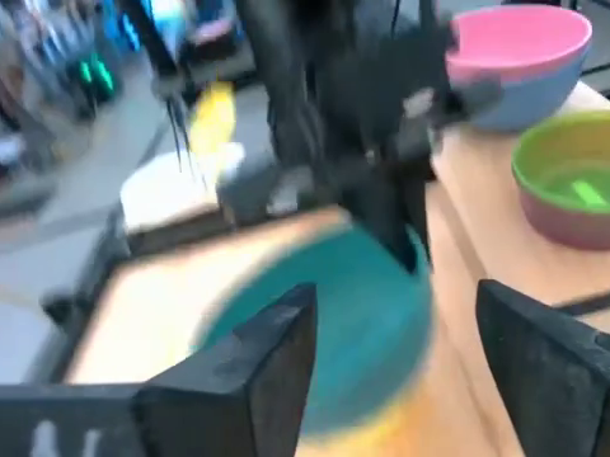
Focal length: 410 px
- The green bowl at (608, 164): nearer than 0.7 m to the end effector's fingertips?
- Yes
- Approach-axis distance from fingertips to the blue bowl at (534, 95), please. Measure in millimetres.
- 293 mm
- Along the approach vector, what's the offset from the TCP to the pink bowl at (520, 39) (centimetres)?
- 39.6 cm
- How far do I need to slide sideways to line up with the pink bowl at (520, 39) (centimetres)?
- 16.2 cm to the right
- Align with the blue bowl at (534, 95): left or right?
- Right
